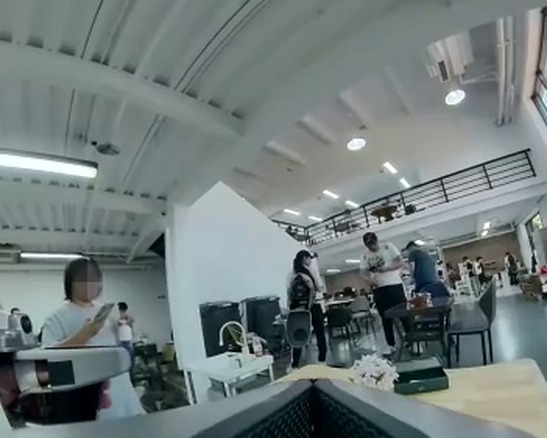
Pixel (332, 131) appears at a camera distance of twenty-five feet.
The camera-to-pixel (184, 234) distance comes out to ten feet.
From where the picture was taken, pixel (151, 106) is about six feet away.
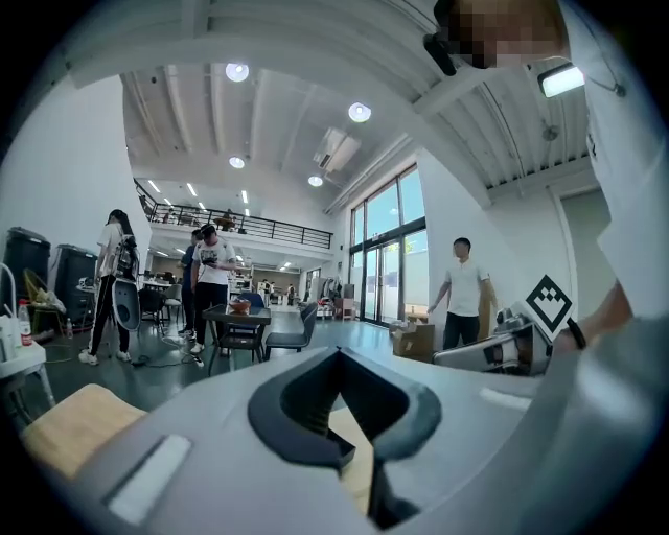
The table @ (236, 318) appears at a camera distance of four feet.
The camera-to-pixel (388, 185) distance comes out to fifteen feet.
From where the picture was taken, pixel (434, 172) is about nine feet away.
